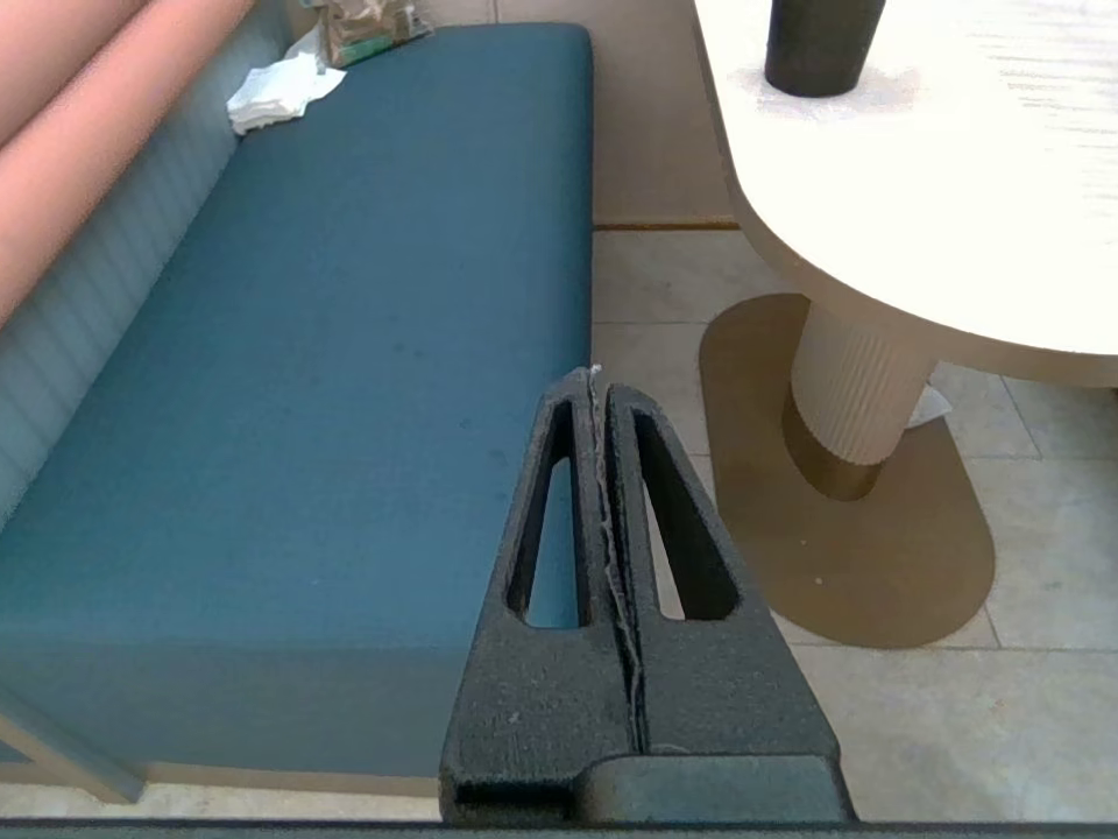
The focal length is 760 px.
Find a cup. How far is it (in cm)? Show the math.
Location: (819, 44)
Opposite edges: (768, 48), (869, 48)
Size in pixels = 869 - 768 = 101 px
True size ≈ 6.0 cm
Distance = focal length × true size / size in pixels = 760 × 6.0 / 101 = 45.1 cm
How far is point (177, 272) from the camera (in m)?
0.88
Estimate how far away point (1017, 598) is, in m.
1.04
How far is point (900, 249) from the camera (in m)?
0.37
